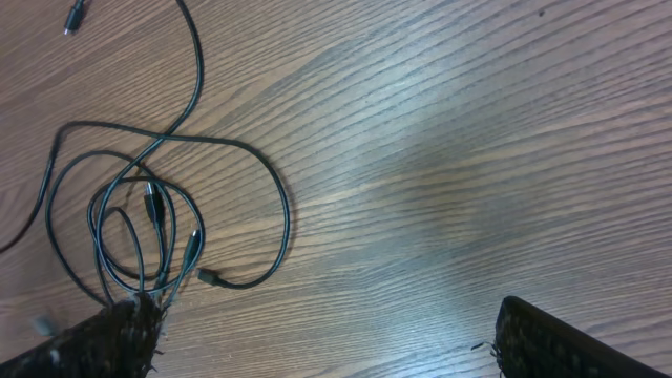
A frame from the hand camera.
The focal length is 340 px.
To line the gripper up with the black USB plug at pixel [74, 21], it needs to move 259 mm to the left.
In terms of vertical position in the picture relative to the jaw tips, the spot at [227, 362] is further down.
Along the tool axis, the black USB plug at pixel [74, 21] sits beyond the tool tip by 299 mm.
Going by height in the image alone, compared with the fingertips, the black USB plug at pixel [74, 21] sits higher.
